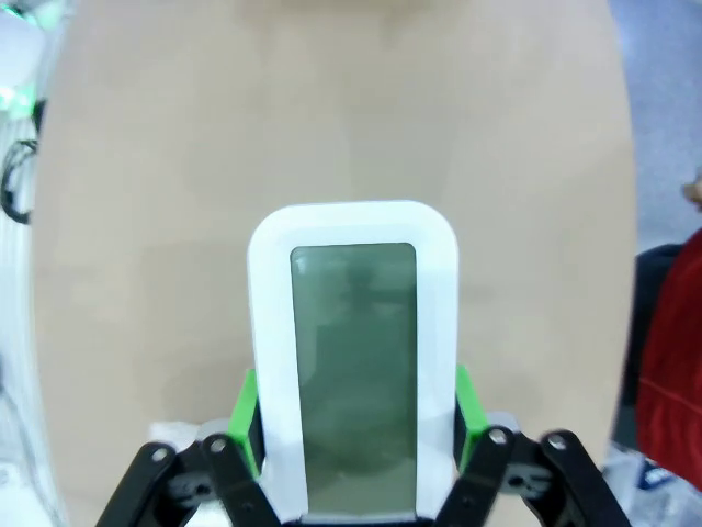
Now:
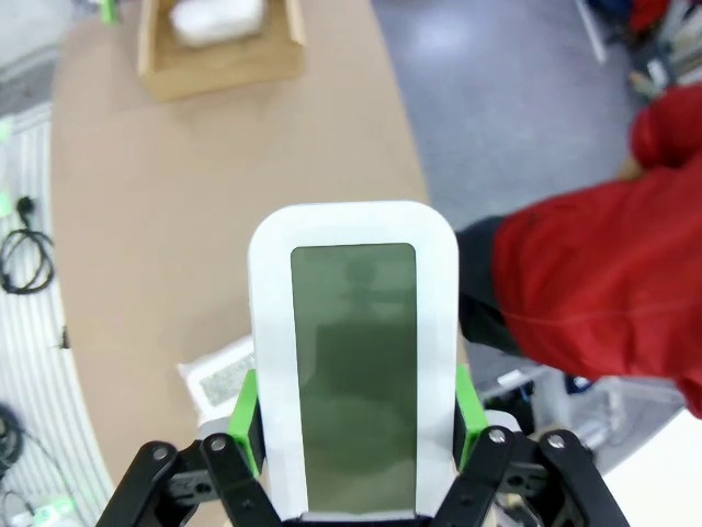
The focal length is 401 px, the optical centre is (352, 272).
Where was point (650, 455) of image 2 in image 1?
out of view
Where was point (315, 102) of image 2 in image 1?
[495, 41]
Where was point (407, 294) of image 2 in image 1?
moved
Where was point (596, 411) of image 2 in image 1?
[650, 510]
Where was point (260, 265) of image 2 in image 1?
moved
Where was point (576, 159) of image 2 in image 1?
out of view
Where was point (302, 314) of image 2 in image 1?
moved
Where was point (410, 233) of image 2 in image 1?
moved
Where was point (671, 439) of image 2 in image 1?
out of view
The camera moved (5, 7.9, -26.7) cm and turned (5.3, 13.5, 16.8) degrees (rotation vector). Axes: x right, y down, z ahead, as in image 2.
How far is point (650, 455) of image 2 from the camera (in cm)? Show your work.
In image 1: out of view, so can't triangulate
Depth ≈ 66.2 cm
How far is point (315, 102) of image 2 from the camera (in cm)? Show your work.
In image 1: (495, 41)
Lens distortion: too large to triangulate
Depth ≈ 59.0 cm
